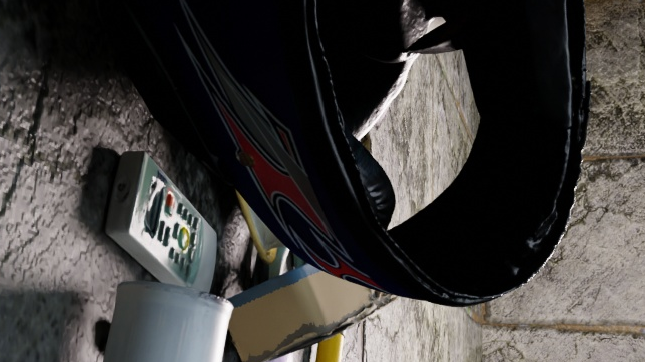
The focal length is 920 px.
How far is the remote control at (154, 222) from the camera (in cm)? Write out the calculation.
Opposite edges: (114, 178), (211, 290)
Physical span across the line of sight ≈ 9.6 cm
Span in pixels = sqrt((211 - 114)^2 + (290 - 178)^2) = 148 px
Distance = focal length * physical span / span in pixels = 920 * 9.6 / 148 = 59.7 cm
